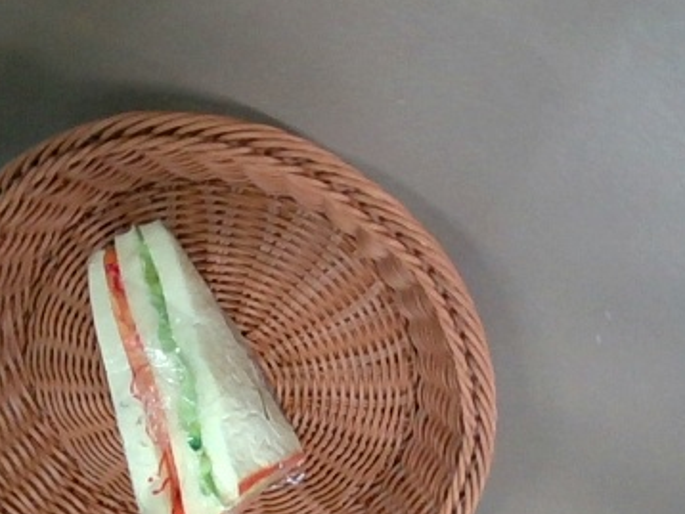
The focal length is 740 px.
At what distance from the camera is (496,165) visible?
1.212 feet

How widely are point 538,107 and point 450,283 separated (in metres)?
0.10

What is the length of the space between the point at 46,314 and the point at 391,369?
190 millimetres

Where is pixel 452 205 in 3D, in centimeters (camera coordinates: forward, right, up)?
(37.7, 5.5, 2.5)

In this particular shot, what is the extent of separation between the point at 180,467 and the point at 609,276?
9.12 inches

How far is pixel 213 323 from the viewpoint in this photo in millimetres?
345

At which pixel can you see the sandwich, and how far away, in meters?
(182, 390), 0.312 meters

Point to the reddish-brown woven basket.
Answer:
(408,316)

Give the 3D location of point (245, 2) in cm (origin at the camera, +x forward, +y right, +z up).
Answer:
(35.6, -4.6, 12.0)

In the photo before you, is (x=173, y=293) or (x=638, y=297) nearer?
(x=173, y=293)

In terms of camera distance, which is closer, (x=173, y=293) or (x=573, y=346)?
(x=173, y=293)

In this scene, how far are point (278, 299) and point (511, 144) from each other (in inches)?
5.44

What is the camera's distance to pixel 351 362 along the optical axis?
38.7 centimetres

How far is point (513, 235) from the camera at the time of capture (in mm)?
379

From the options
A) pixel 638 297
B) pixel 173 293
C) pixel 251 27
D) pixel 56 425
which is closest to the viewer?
pixel 173 293

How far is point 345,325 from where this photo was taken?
381 mm

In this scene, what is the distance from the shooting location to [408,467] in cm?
40.1

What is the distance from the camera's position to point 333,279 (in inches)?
14.79

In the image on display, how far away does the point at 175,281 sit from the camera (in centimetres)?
34.0
